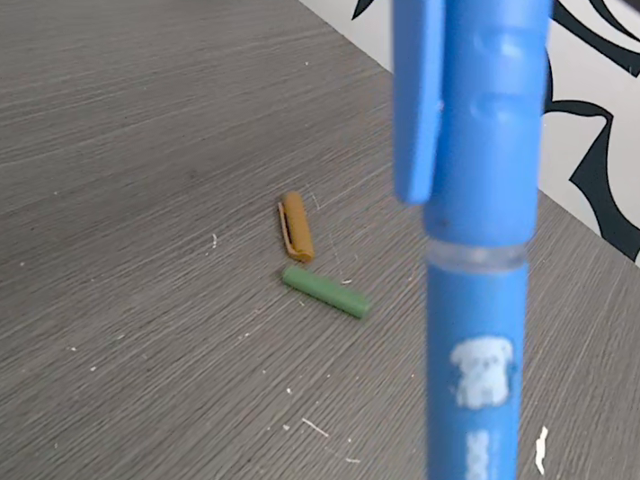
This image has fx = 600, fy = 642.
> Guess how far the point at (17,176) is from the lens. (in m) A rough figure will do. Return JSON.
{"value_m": 0.41}
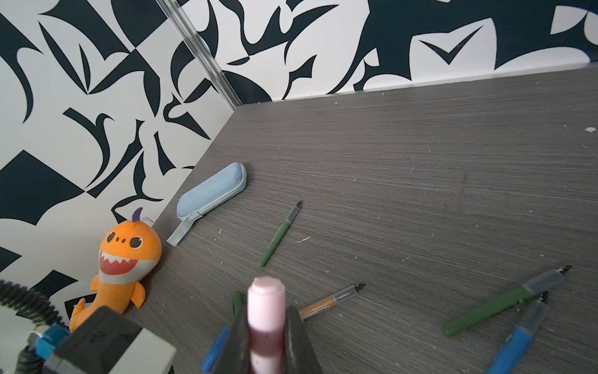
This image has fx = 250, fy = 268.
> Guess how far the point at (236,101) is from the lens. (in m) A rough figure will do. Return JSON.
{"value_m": 0.81}
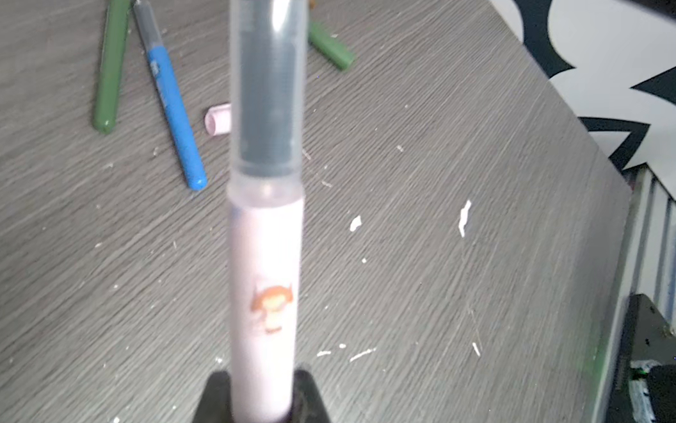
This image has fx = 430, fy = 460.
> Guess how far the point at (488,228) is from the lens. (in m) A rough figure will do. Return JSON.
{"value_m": 0.38}
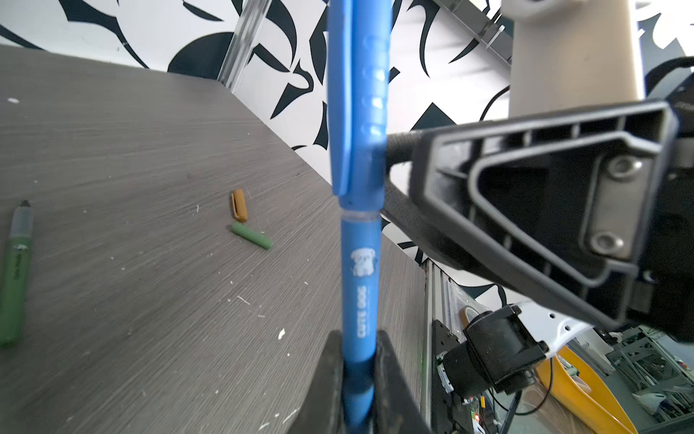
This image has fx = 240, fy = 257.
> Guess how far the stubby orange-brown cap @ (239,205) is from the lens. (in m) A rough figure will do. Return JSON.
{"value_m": 0.37}
